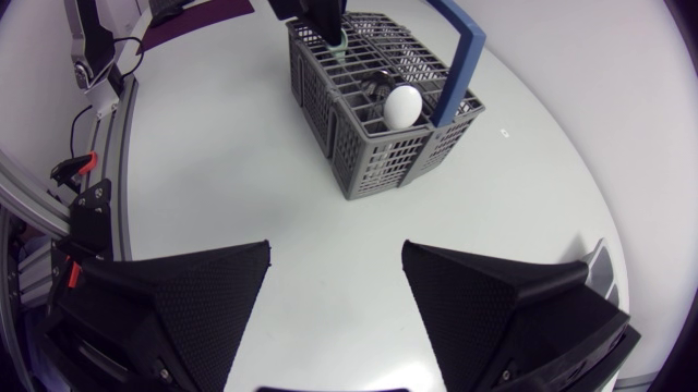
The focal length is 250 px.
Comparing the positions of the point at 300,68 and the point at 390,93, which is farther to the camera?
the point at 300,68

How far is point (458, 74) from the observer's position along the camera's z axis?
14.9 cm

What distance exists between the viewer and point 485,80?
45.6 centimetres

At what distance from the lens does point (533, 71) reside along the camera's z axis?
453 mm

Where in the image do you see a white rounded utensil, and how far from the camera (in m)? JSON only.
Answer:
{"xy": [402, 105], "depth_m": 0.170}

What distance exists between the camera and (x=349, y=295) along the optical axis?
23.6 cm

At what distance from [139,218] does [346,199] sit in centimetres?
27.6

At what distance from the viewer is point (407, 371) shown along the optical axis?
198 mm

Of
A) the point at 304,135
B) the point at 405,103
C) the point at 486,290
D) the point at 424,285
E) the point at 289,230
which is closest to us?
the point at 486,290

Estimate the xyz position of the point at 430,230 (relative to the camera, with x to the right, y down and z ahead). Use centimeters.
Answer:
(10.8, 5.6, 27.8)

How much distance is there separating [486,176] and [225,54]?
52.1cm

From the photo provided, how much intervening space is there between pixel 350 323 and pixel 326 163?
0.189 metres

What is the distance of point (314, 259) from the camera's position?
0.252 meters

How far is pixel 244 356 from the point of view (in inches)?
7.61

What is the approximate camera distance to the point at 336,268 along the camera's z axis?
249 mm

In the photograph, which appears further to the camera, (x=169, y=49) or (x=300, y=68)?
(x=169, y=49)

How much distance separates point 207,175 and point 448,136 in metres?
0.286

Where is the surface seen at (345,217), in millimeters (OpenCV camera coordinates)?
(7, 38, 277)
